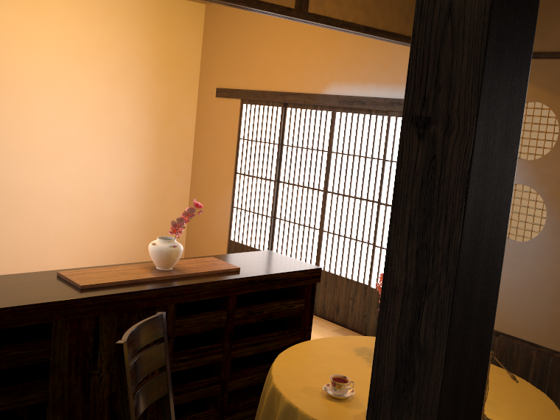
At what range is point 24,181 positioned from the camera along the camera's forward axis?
637 centimetres

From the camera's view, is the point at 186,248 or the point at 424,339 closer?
the point at 424,339

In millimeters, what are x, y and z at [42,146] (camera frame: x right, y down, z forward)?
(-2391, -640, 6431)

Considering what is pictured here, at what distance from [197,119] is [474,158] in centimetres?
704

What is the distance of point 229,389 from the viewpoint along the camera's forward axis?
3747mm

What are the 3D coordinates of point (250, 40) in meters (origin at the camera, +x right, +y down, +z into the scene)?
(-0.32, -1.82, 6.91)

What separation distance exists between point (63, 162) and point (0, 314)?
13.6 ft

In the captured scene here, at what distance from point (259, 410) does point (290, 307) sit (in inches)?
33.3

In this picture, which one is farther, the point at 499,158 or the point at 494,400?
the point at 494,400

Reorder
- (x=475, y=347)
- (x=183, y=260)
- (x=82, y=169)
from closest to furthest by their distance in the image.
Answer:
(x=475, y=347), (x=183, y=260), (x=82, y=169)

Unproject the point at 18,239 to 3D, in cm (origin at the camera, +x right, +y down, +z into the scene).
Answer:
(-263, 30, 644)

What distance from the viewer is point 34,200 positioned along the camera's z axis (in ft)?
21.3

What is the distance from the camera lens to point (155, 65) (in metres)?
7.15

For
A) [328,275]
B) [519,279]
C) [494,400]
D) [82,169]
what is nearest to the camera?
[494,400]

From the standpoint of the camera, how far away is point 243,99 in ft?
23.0

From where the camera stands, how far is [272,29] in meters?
6.66

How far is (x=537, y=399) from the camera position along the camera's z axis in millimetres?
3142

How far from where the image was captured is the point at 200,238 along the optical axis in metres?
7.67

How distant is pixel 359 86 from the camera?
231 inches

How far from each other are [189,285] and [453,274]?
8.86 feet

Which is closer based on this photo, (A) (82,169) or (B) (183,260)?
(B) (183,260)

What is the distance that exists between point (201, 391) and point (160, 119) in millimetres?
4334

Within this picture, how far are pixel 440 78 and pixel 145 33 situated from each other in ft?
21.8
